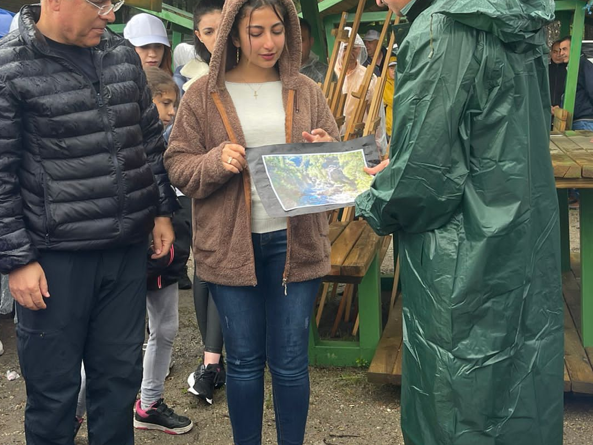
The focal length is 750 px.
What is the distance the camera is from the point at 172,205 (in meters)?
3.03

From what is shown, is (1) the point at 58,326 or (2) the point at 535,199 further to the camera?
(1) the point at 58,326

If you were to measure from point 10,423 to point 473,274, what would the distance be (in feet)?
10.3

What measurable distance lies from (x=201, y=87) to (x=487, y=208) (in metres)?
1.40

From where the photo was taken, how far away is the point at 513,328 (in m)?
1.97

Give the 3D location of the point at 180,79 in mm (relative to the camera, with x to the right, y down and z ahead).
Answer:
(-887, -1098, 5698)

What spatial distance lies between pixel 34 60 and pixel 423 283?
5.04ft

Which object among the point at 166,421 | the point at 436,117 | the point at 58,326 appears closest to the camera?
the point at 436,117

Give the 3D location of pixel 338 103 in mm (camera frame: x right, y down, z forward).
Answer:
(303, -856, 5354)

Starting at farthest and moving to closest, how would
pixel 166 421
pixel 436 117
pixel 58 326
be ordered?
pixel 166 421 → pixel 58 326 → pixel 436 117

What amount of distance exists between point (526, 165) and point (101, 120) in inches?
59.1

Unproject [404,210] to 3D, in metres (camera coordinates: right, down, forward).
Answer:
(0.28, -0.03, 1.95)

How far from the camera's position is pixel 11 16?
930 centimetres

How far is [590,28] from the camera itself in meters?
16.7

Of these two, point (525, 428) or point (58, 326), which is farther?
point (58, 326)

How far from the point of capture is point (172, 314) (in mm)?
3851

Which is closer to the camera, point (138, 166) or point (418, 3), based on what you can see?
point (418, 3)

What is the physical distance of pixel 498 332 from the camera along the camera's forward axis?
1.95 m

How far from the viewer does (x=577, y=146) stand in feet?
16.9

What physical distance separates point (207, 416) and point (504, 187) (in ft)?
8.68

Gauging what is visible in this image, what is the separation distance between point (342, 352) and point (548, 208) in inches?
109

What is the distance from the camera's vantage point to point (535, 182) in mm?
1991

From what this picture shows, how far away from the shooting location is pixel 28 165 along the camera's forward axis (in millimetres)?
2615
